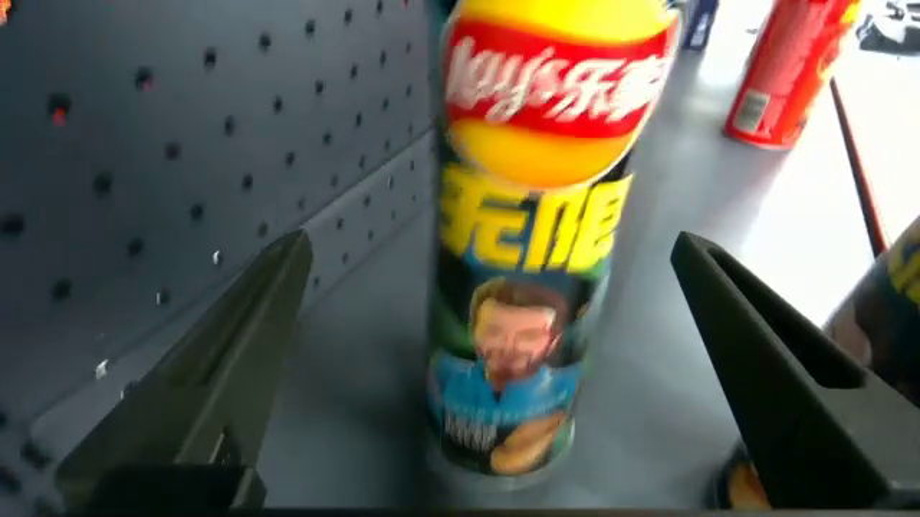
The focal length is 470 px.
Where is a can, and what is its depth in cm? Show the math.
Pixel: (799, 40)
Opposite edges: (754, 50), (825, 81)
Size in the image = sqrt((825 - 754)^2 + (81 - 50)^2) = 77 px
Physical size ≈ 6.3 cm
Depth = focal length * physical size / size in the image = 470 * 6.3 / 77 = 38.5 cm
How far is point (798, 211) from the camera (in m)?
0.358
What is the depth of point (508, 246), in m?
0.121
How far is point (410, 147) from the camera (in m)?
0.311
